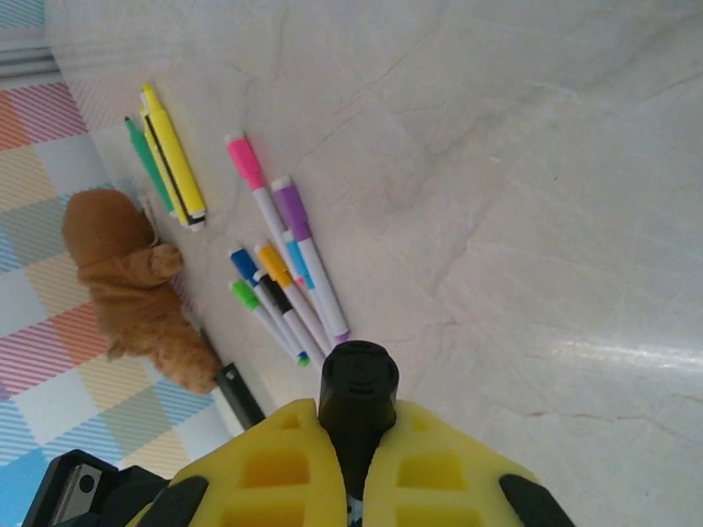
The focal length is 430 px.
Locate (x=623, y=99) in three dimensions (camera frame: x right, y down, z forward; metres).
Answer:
(0.078, -0.047, 0.120)

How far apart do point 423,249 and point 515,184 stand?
60 mm

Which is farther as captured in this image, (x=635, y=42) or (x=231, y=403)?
(x=231, y=403)

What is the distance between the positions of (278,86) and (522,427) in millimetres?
219

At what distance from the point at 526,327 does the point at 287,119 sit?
170 mm

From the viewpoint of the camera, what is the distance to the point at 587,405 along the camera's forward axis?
6.73 inches

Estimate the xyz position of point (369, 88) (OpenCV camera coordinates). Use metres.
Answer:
(0.010, -0.078, 0.191)

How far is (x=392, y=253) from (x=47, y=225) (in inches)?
26.39

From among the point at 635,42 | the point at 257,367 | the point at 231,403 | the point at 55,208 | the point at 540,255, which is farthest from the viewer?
the point at 55,208

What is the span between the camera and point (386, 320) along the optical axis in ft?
0.833

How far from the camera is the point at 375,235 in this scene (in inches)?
9.05

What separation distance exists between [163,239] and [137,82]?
0.740 ft

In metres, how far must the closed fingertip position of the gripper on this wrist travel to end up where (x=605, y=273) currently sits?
0.105

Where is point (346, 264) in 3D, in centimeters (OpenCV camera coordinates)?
(0.0, -0.1, 26.2)

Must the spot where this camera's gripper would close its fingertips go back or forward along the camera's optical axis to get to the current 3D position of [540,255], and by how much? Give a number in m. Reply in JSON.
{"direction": "forward", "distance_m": 0.067}

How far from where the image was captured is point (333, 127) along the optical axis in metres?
0.221

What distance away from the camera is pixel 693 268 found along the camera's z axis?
124 mm

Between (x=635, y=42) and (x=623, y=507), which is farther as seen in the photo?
(x=623, y=507)

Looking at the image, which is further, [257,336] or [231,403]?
[231,403]

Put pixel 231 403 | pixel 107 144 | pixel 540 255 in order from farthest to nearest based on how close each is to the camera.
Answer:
pixel 107 144 > pixel 231 403 > pixel 540 255

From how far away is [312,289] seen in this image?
29.0cm

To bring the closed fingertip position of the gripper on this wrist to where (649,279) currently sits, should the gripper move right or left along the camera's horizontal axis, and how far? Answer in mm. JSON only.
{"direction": "right", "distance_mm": 94}

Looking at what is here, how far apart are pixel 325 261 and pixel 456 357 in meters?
0.104

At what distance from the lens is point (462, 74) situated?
15.4cm

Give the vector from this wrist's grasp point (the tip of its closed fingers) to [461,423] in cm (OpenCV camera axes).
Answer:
(6.2, 5.3, 14.5)

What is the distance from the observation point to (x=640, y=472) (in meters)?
0.164

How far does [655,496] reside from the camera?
16.4 cm
